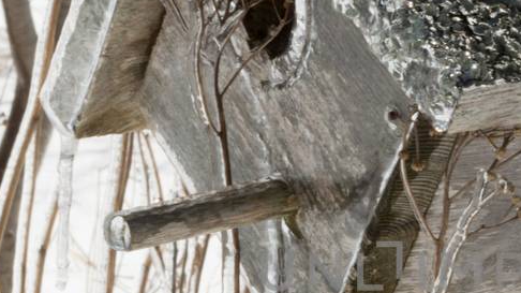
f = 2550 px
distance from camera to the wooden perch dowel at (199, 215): 78.5 cm
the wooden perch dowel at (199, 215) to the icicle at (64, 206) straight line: 23.9 cm
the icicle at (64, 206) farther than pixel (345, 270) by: 19.9 cm
